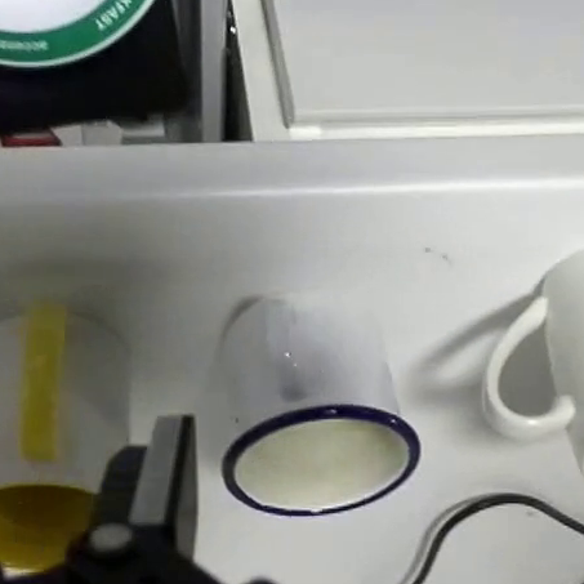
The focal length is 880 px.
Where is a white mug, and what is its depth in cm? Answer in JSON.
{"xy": [325, 446], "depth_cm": 41.4}
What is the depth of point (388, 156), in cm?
40.7
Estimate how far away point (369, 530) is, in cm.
62.6
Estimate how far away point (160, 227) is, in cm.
39.7
